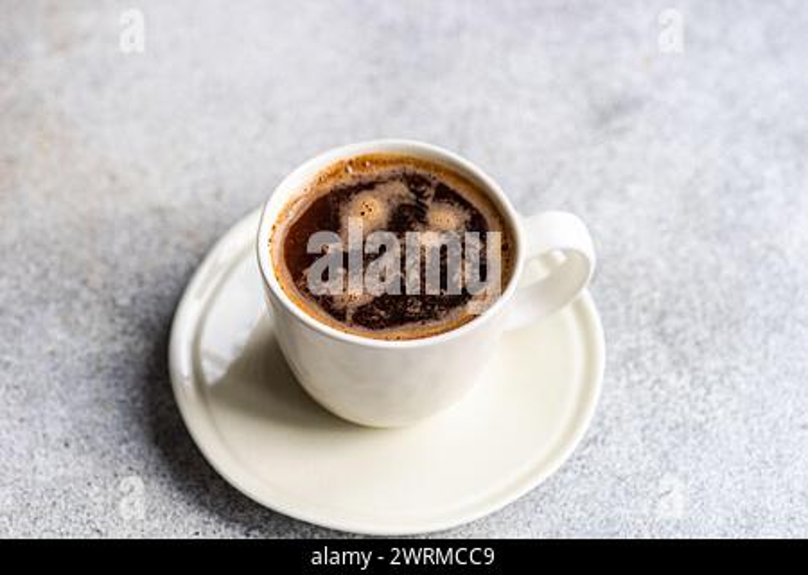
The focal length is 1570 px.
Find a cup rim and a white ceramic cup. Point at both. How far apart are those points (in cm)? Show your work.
Cup rim: at (385, 148), depth ≈ 51.0 cm
White ceramic cup: at (437, 356), depth ≈ 47.1 cm
Difference across the image ≈ 6.8 cm
Depth difference = 51.0 − 47.1 = 3.9 cm
Total distance = √(difference across the image² + depth difference²) = √(6.8² + 3.9²) = 7.8 cm
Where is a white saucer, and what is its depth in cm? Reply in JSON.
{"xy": [360, 457], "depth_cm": 50.0}
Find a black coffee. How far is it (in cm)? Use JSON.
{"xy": [404, 225], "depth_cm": 49.4}
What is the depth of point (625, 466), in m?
0.523
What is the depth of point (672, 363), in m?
0.550
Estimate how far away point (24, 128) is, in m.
0.626
